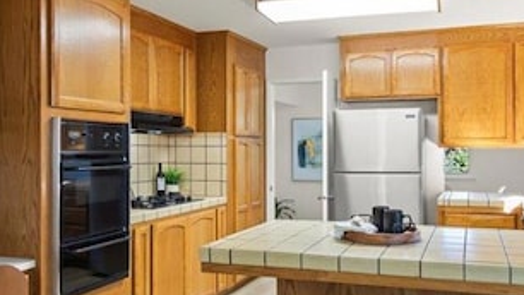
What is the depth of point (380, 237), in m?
2.122
